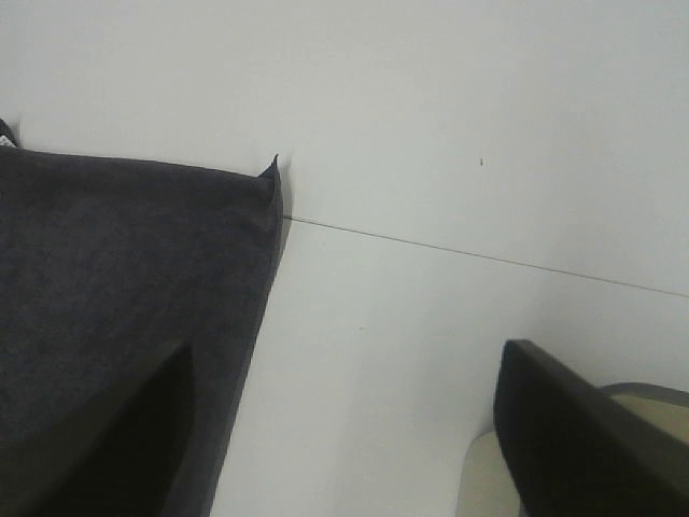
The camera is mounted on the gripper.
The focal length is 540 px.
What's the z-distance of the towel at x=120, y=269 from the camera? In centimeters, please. roughly 45.7 cm
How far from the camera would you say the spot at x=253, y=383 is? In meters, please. roughly 0.436 m
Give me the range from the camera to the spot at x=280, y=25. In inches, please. roughly 21.4 in
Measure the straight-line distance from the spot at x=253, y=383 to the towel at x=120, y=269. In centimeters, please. roughly 14.9 cm
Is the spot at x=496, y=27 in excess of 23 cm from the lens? yep
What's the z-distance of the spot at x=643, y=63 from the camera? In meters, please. roughly 0.521 m
